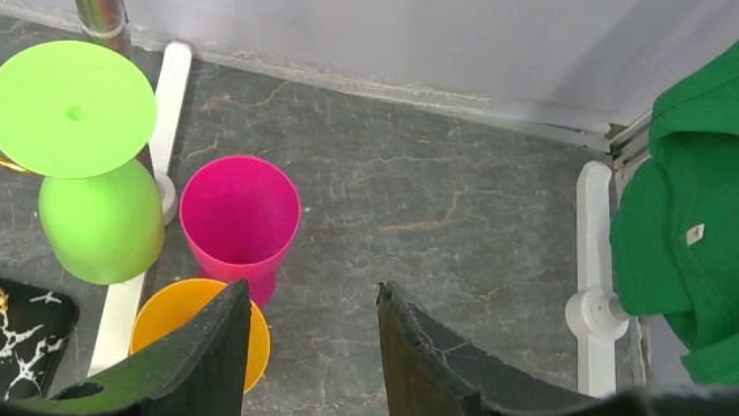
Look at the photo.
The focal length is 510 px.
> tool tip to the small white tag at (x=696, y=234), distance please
36.4 centimetres
